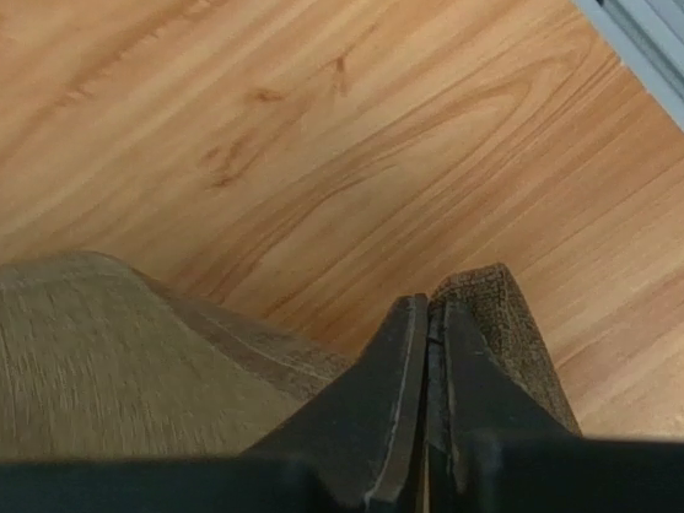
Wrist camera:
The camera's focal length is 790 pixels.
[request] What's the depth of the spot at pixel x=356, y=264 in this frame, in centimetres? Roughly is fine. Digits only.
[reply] 36
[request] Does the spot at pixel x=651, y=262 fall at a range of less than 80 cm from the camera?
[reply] yes
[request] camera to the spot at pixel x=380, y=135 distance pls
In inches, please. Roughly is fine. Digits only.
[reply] 14
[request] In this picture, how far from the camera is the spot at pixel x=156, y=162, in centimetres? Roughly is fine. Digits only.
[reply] 39
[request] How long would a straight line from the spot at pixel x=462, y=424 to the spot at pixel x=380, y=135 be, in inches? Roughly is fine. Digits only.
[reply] 11
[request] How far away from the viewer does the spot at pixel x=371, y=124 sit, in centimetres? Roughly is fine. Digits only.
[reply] 37
